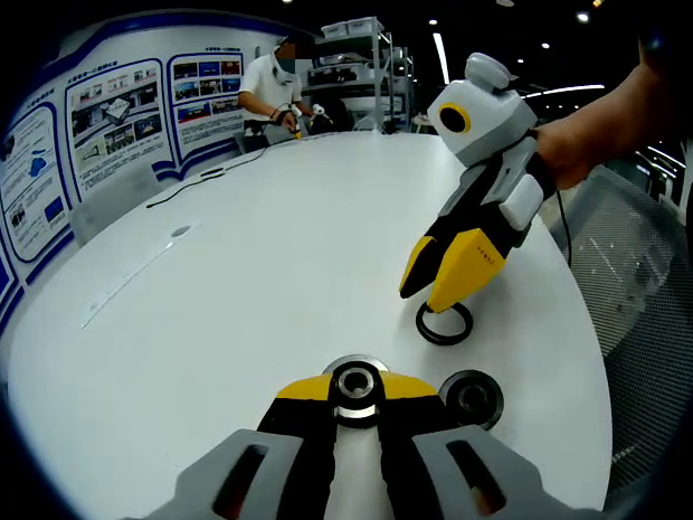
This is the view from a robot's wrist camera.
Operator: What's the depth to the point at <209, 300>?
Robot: approximately 204 millimetres
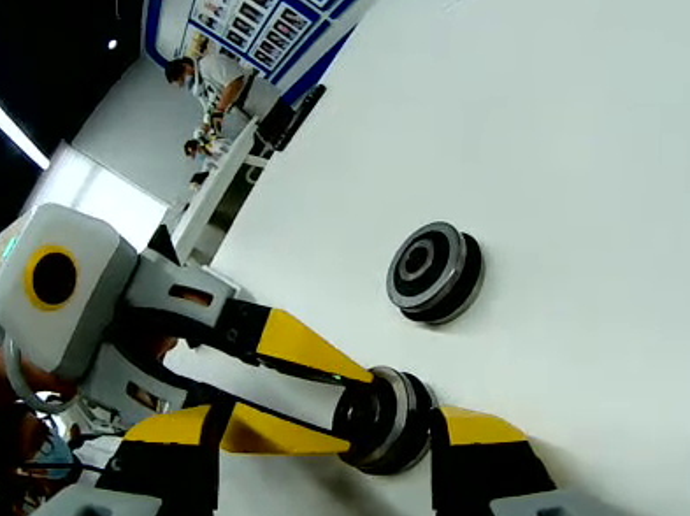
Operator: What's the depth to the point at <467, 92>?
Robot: approximately 229 millimetres
